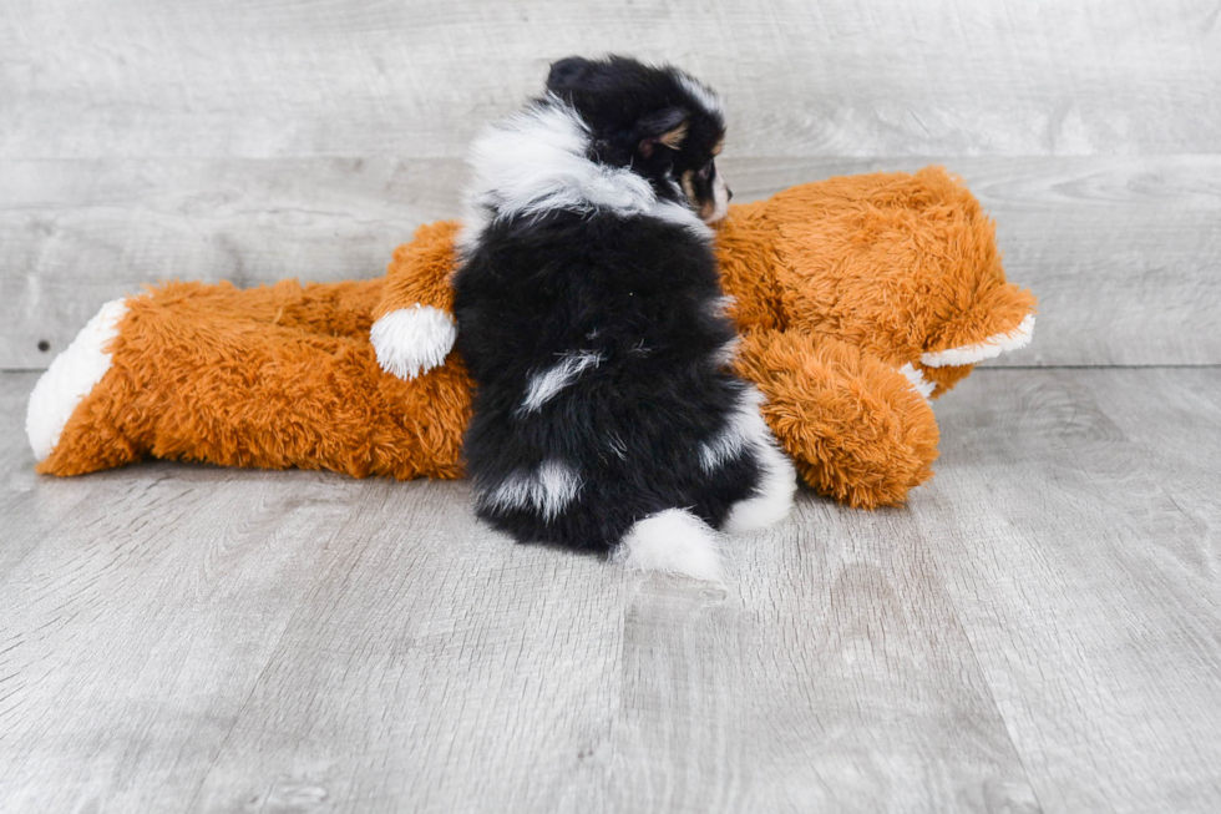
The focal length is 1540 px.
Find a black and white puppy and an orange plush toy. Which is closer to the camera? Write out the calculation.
Black and white puppy: pixel (611, 327), depth ≈ 80.0 cm
Orange plush toy: pixel (400, 385), depth ≈ 88.7 cm
Compare the depths: 80.0 < 88.7
Closer to the camera: black and white puppy
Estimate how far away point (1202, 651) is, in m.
0.73
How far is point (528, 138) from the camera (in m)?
0.81
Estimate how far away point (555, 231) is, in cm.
79.9
